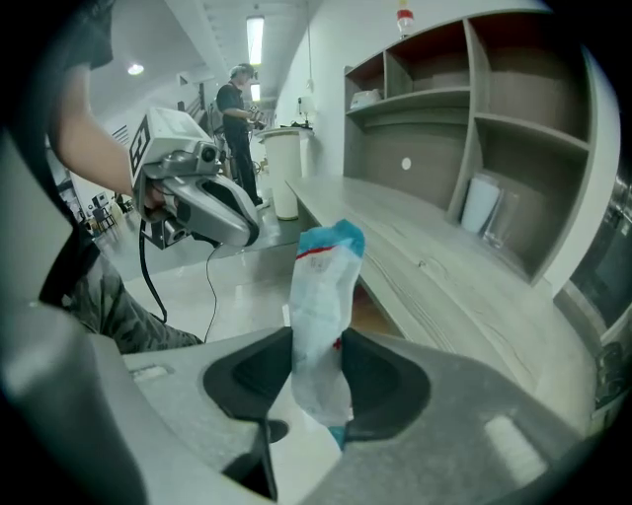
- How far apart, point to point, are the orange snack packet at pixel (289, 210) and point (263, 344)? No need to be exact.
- can't see any orange snack packet
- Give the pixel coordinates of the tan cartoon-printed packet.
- not found
